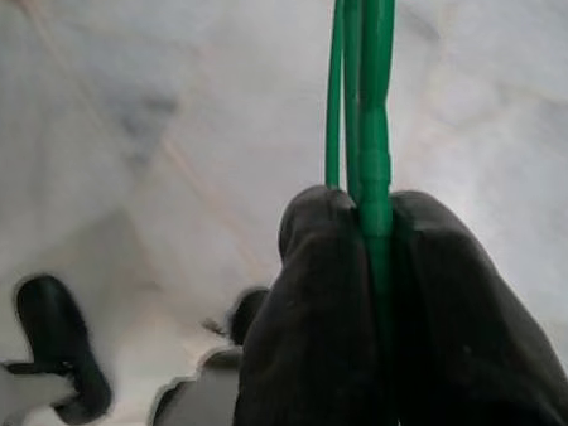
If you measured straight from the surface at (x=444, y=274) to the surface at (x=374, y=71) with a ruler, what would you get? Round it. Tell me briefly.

Around 3 cm.

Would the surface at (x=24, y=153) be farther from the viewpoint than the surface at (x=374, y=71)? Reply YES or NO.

YES

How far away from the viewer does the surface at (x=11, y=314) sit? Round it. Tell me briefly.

63 cm from the camera.

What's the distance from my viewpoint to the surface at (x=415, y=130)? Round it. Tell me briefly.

63 cm, roughly.

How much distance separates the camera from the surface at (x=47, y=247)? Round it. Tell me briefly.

About 62 cm from the camera.

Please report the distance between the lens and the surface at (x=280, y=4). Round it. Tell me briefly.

62 cm, roughly.

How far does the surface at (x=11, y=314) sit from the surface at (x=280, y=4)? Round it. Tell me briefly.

Just about 50 cm.

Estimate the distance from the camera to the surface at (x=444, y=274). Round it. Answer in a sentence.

It's 6 cm away.

